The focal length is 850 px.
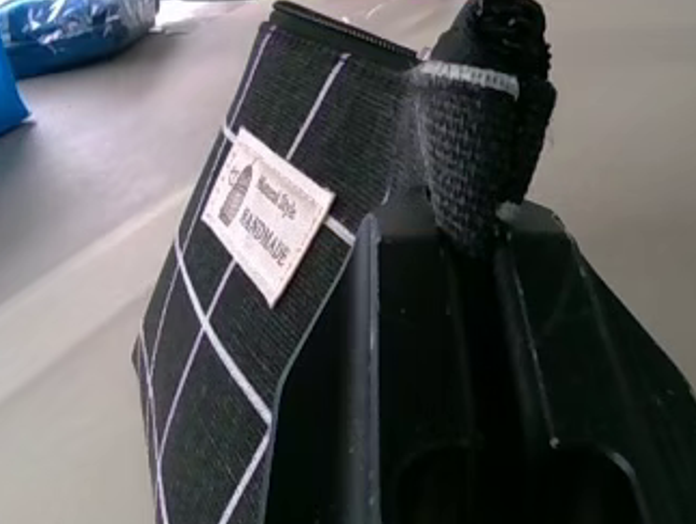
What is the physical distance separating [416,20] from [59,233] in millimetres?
351

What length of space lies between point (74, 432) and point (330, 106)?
154 millimetres

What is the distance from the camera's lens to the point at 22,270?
0.373 metres

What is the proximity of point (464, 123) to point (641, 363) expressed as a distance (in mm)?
27

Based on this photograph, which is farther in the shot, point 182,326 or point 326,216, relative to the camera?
point 182,326

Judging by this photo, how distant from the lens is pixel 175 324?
203 mm

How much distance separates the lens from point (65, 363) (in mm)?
299

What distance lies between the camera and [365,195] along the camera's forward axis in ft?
0.460

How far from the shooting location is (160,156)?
474 millimetres

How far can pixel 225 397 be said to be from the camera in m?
0.170

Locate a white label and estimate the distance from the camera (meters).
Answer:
[272, 218], 0.171 meters

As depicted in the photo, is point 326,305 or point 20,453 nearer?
point 326,305

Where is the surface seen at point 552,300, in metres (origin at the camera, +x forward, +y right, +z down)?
(0.071, 0.017, 0.003)

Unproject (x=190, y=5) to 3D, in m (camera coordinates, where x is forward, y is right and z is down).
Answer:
(0.843, -0.160, -0.259)

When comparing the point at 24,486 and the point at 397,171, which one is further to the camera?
the point at 24,486

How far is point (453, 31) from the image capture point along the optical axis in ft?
0.281

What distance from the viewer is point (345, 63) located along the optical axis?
15.7 cm

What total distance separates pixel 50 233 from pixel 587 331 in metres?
0.369
